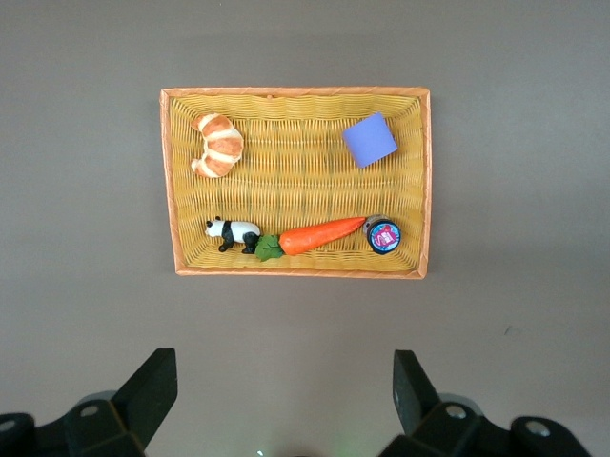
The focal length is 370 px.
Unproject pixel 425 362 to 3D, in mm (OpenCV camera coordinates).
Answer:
(211, 233, 660)

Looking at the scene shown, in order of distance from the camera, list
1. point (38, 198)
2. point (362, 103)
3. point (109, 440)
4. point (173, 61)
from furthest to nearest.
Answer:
point (38, 198)
point (173, 61)
point (362, 103)
point (109, 440)

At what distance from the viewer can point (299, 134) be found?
0.60 metres

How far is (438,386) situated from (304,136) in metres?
0.50

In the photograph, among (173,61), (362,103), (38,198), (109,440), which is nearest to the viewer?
(109,440)

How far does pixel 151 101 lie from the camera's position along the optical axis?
0.60 metres

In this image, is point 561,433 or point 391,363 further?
point 391,363

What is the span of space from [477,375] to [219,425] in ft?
1.60

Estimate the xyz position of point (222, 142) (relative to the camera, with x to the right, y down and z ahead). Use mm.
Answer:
(-130, -137, 560)

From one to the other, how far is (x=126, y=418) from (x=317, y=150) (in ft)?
1.75

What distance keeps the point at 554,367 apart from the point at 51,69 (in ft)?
3.28

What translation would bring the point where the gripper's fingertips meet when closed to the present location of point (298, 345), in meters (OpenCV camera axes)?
(-0.006, 0.140, 0.500)

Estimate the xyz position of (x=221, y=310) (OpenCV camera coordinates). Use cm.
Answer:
(-15.4, 14.0, 65.9)

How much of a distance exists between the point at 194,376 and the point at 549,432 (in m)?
0.68

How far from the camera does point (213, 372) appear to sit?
2.229 ft

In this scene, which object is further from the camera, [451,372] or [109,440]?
[451,372]

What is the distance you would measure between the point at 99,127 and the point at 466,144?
0.61 metres

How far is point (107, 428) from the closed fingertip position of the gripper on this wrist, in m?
0.08

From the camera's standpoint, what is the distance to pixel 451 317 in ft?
2.11

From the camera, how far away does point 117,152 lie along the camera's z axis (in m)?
0.62

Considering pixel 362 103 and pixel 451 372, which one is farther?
pixel 451 372

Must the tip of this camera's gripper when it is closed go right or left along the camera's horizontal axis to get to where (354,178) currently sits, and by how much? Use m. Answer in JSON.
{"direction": "right", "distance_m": 0.086}

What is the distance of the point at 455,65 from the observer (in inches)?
22.73

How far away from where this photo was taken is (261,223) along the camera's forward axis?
0.62 m

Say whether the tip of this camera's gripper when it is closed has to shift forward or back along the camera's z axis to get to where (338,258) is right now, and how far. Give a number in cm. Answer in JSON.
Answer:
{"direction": "forward", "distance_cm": 43.9}

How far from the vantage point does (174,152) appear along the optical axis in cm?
57.1

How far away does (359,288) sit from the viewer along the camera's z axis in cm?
64.3
